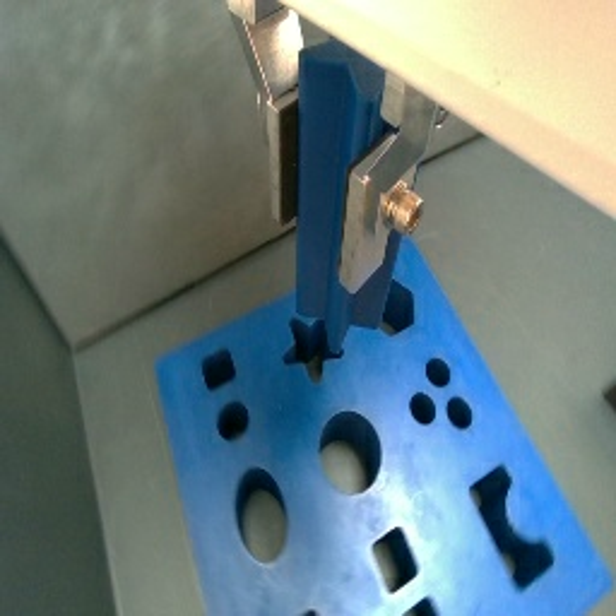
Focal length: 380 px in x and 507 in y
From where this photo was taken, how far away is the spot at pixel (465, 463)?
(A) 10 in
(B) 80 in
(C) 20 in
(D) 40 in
A
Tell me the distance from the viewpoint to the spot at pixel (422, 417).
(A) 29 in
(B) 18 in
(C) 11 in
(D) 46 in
C
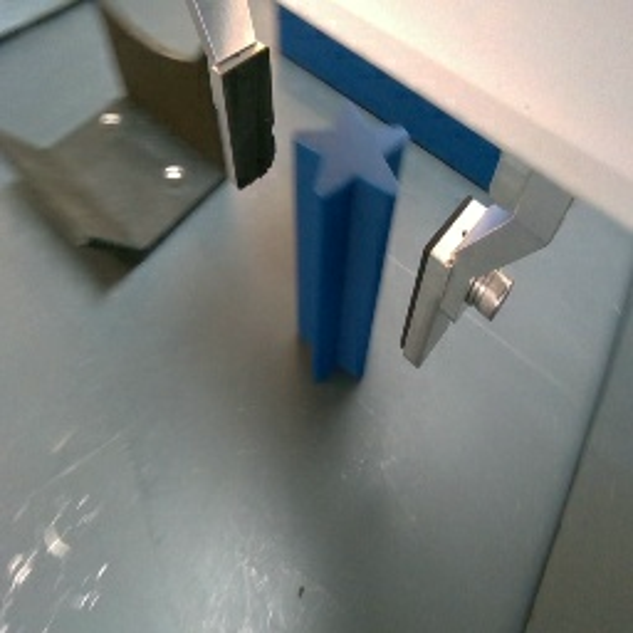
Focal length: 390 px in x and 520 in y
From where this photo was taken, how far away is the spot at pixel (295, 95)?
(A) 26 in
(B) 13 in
B
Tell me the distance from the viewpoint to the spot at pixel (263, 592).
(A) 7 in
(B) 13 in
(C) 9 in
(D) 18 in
A
